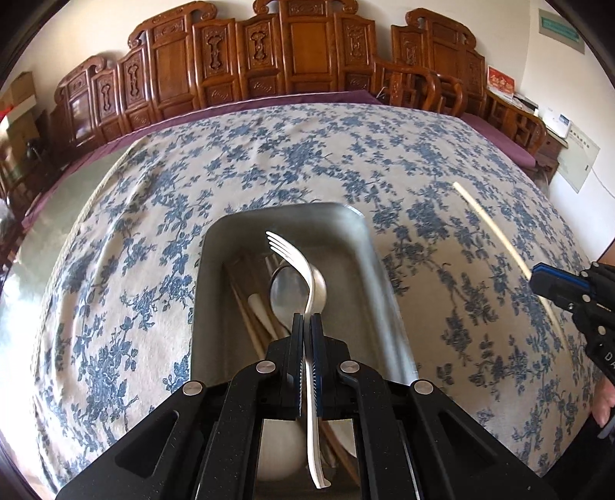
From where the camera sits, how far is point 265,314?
0.175 metres

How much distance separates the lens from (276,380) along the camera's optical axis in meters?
0.077

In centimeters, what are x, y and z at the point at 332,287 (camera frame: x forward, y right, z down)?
(19.9, 2.2, 2.1)

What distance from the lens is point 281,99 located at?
35.21 inches

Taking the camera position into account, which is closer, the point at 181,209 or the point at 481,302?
the point at 481,302

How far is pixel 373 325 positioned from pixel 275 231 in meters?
0.111

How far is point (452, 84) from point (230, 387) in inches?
39.65

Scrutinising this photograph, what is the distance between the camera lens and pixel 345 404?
66 millimetres

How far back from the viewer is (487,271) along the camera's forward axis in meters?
0.207

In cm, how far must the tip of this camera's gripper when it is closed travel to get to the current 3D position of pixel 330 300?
6.5

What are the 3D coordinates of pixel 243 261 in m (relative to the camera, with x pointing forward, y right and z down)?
(0.207, -0.057, 0.000)

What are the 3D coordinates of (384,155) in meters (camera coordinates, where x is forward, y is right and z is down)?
(0.340, 0.125, -0.172)

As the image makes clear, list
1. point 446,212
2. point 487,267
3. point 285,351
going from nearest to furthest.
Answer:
point 285,351 < point 487,267 < point 446,212

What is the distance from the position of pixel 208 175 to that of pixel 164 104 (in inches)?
42.49

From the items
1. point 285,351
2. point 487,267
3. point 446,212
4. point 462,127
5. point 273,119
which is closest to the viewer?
point 285,351

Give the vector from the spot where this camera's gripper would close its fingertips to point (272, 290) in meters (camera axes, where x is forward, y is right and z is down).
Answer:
(0.042, -0.025, -0.013)

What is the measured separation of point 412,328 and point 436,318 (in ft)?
0.086

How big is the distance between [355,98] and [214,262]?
1.078 m

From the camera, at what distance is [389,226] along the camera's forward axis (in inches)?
9.60

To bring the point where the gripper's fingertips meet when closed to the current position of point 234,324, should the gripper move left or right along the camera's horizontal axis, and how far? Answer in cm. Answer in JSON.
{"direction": "left", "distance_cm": 5.8}

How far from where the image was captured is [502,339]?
160 mm

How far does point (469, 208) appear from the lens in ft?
0.881

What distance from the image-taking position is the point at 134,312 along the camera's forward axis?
184 mm

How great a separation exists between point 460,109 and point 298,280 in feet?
2.903

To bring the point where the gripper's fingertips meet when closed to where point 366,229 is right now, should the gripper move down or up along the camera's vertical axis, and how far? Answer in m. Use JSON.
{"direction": "up", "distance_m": 0.058}

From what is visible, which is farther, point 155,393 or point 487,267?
point 487,267

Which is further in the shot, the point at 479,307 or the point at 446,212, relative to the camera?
the point at 446,212
